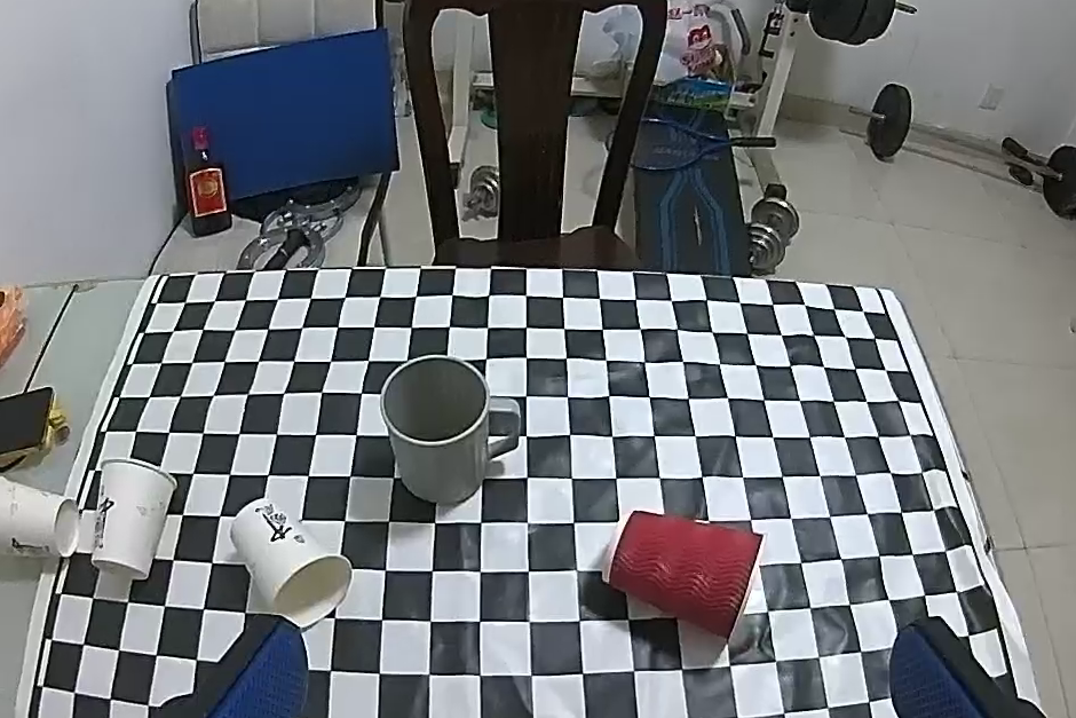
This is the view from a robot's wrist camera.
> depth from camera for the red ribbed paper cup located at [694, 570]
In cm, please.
Approx. 44.4 cm.
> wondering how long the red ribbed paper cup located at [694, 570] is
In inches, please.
Approx. 3.7 in.
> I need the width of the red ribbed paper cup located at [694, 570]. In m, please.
Approx. 0.065 m.
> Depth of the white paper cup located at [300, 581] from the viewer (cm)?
Approx. 45.2 cm.
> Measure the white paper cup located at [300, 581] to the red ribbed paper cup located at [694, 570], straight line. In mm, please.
Approx. 269 mm.
